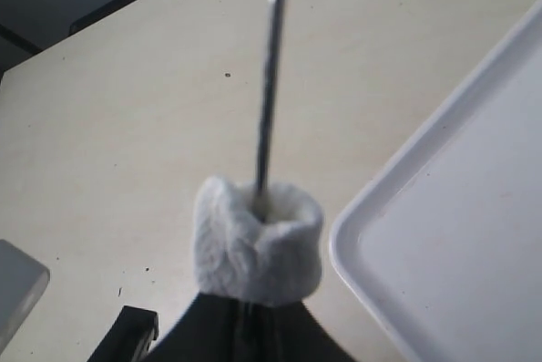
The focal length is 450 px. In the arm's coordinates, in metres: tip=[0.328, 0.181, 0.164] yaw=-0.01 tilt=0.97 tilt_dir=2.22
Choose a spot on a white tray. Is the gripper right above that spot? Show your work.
White tray: pixel (435, 247)
Spot straight below the gripper: (460, 321)
Offset right in the picture ≈ -0.008 m
Offset up in the picture ≈ 0.042 m
Picture right, in the arm's axes = (cos(yaw), sin(yaw)) = (cos(-0.01), sin(-0.01)) = (1.000, -0.010)
Picture up, in the arm's axes = (-sin(yaw), cos(yaw)) = (0.010, 1.000)
Move = offset right * picture right + offset up * picture up = -0.008 * (1.000, -0.010) + 0.042 * (0.010, 1.000) = (-0.008, 0.042) m
Goal = tip + move = (0.328, 0.181) + (-0.008, 0.042) = (0.320, 0.223) m
Distance to move = sqrt((-0.008)^2 + 0.042^2) = 0.043 m
Lined up (within 0.02 m)? 0.043 >= 0.02, so no
